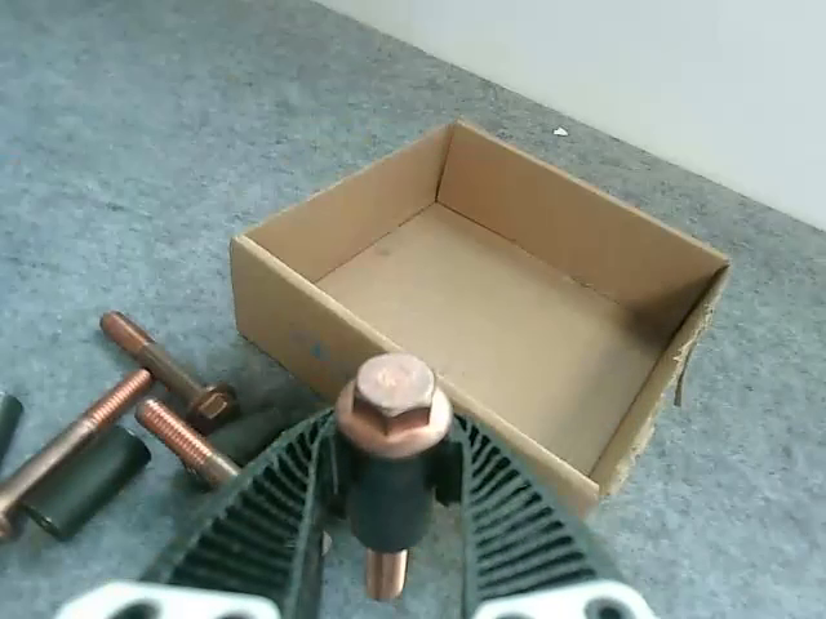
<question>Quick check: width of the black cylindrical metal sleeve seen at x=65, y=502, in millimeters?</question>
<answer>The span of the black cylindrical metal sleeve seen at x=65, y=502 from edge to edge is 18 millimeters.</answer>
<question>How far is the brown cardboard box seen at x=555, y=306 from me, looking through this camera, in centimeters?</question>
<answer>In this image, the depth of the brown cardboard box seen at x=555, y=306 is roughly 29.8 centimeters.</answer>
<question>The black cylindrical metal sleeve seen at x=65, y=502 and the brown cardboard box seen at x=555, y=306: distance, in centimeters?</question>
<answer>Measured in 3D, the distance from the black cylindrical metal sleeve seen at x=65, y=502 to the brown cardboard box seen at x=555, y=306 is 22.2 centimeters.</answer>
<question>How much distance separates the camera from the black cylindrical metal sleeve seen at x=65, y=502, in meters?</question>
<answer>The distance between the lens and the black cylindrical metal sleeve seen at x=65, y=502 is 0.177 meters.</answer>
